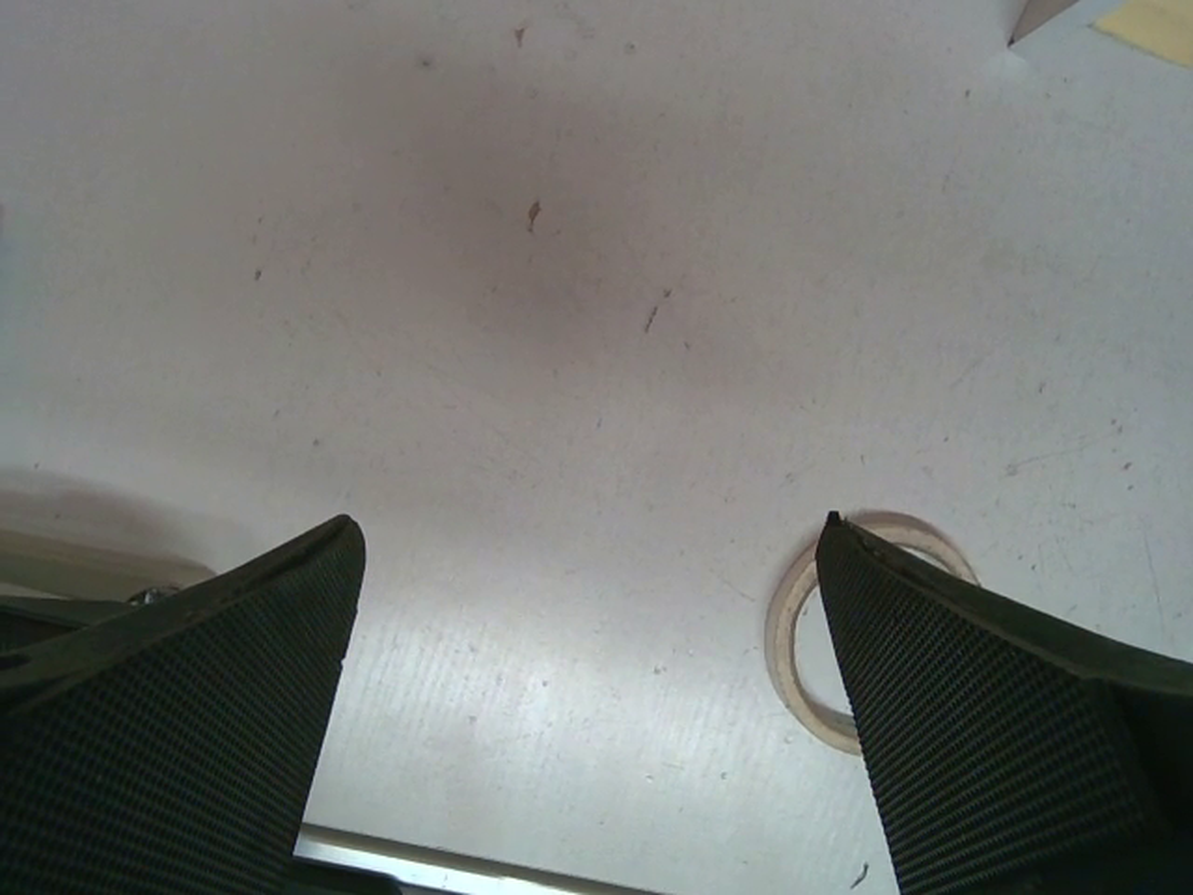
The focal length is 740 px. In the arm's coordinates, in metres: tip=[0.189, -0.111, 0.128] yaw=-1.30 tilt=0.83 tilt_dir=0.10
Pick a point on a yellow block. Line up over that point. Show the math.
Yellow block: at (1162, 36)
Spot straight below the gripper: (532, 476)
Gap right in the picture ≈ 0.255 m
Gap up in the picture ≈ 0.174 m
Picture right, in the arm's axes = (cos(yaw), sin(yaw)) = (cos(-1.30), sin(-1.30)) = (0.267, -0.964)
Picture up, in the arm's axes = (-sin(yaw), cos(yaw)) = (0.964, 0.267)
Move = gap right × picture right + gap up × picture up = 0.255 × (0.267, -0.964) + 0.174 × (0.964, 0.267) = (0.236, -0.199) m
Goal = tip + move = (0.189, -0.111) + (0.236, -0.199) = (0.425, -0.310) m
Length of the move = √(0.236² + (-0.199)²) = 0.309 m
Lined up before the move (within 0.02 m)? 0.309 ≥ 0.02, so no
